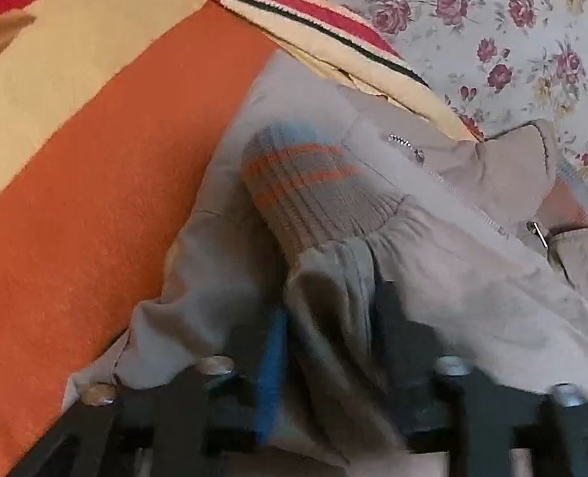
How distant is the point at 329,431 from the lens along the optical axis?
112mm

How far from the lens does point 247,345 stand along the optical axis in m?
0.09

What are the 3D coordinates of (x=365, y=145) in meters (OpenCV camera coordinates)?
(0.037, -0.049, 0.198)

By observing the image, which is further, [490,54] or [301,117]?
[490,54]

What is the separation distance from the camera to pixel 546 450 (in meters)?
0.06

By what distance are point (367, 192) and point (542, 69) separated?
239 mm

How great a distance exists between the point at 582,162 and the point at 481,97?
0.12 meters

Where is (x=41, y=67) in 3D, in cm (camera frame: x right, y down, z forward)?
(-13.1, -8.2, 15.4)

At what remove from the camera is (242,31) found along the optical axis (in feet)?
0.78

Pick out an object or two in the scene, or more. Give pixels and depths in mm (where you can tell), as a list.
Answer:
- striped ribbed cuff (310, 193): 127 mm
- zipper (462, 193)
- beige jacket (462, 295)
- gathered sleeve (336, 295): 109 mm

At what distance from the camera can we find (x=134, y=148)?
0.17 meters

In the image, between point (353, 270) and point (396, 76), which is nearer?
point (353, 270)

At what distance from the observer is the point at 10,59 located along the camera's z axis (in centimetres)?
14.2

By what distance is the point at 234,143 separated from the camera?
170mm

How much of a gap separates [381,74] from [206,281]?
0.22 metres

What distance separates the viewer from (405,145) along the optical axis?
0.22m

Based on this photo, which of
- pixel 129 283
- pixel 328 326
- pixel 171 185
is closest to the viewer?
pixel 328 326

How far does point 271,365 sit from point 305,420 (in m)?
0.04
